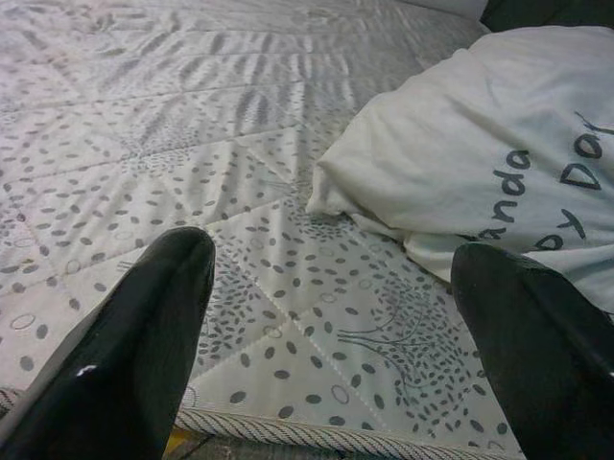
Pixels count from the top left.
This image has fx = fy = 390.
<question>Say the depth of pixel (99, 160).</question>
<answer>32.1 centimeters, roughly.</answer>
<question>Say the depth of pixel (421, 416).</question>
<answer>22.6 centimeters, roughly.</answer>
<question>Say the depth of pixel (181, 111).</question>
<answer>41.0 centimeters, roughly.</answer>
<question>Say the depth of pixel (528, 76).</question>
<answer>29.3 centimeters, roughly.</answer>
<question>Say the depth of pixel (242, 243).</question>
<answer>29.0 centimeters, roughly.</answer>
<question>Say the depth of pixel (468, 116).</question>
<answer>27.8 centimeters, roughly.</answer>
